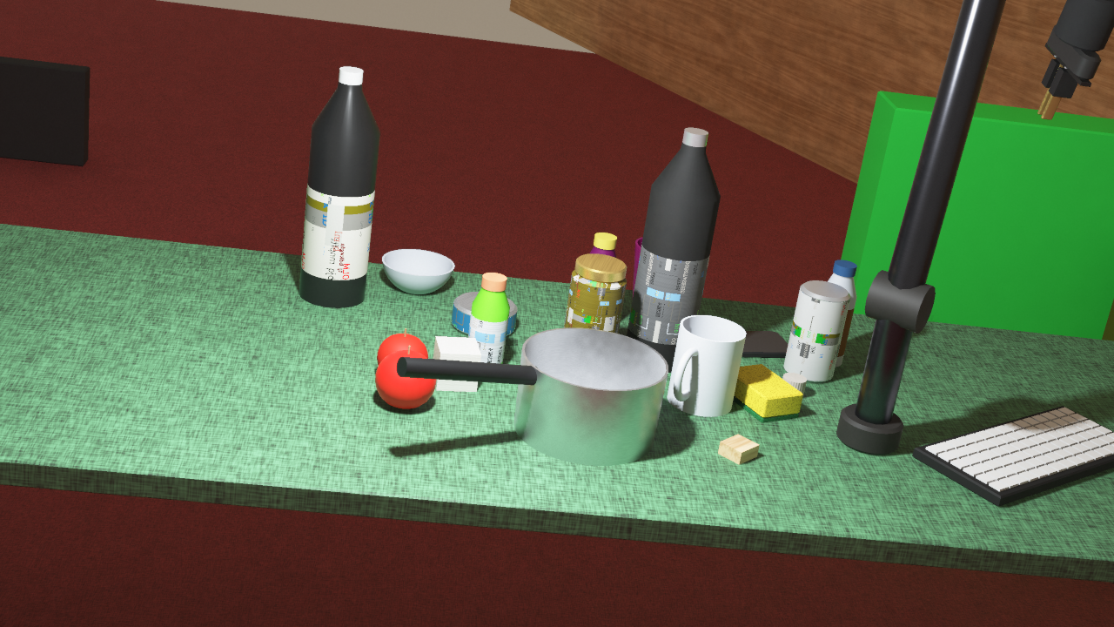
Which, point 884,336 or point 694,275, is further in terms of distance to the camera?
point 694,275

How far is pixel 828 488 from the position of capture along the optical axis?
1.760m

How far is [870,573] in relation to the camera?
9.361 feet

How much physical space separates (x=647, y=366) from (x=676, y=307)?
0.513 feet

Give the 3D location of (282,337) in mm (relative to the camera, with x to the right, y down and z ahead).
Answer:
(-344, 30, 1938)

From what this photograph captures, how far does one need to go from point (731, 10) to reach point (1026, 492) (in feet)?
13.527

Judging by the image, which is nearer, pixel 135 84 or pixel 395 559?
pixel 395 559

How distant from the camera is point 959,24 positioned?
1.727 m

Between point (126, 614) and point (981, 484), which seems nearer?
point (981, 484)

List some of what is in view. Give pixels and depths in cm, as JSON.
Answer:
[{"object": "bottle", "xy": [490, 318], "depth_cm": 188.2}, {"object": "pot", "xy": [567, 407], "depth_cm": 171.0}]

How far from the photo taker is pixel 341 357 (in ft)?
6.257

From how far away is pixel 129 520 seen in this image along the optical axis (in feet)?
8.784

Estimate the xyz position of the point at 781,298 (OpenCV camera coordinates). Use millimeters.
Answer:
(598, -41, 4115)

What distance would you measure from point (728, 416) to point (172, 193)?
2.676 metres

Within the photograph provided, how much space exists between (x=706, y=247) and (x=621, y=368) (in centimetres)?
20.6

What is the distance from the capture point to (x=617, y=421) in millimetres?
1717

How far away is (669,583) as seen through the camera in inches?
107.41

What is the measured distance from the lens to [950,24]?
479.8 centimetres
